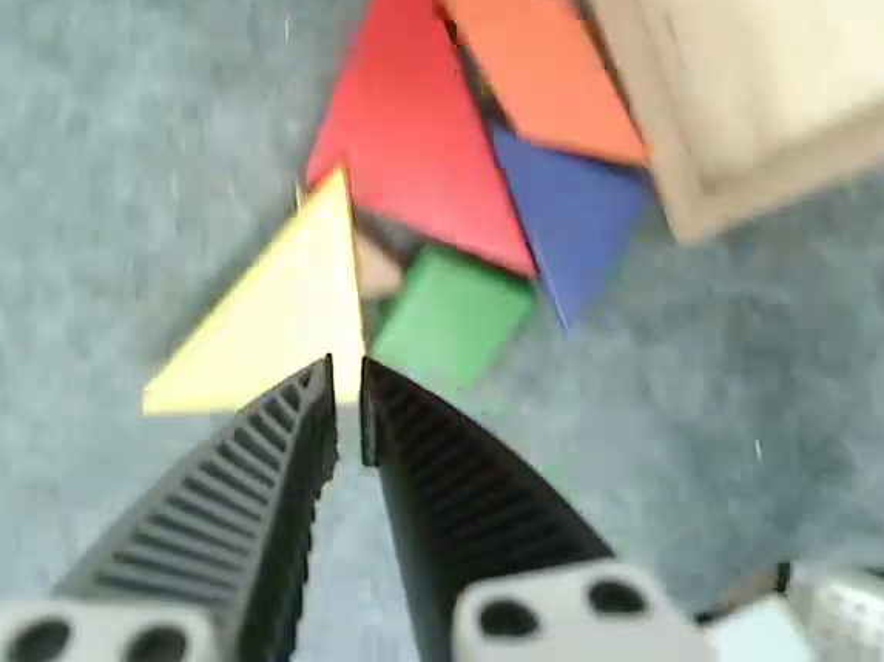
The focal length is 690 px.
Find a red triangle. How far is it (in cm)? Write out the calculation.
Location: (401, 125)
Edges: (311, 157), (469, 98)
Apparent size = sqrt((469 - 311)**2 + (157 - 98)**2) = 169 px
True size ~ 4.6 cm
Distance from the camera = focal length * true size / apparent size = 690 * 4.6 / 169 = 18.8 cm
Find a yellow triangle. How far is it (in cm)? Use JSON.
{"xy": [292, 314], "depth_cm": 20.4}
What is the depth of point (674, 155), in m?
0.190
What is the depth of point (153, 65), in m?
0.184
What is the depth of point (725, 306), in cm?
21.1
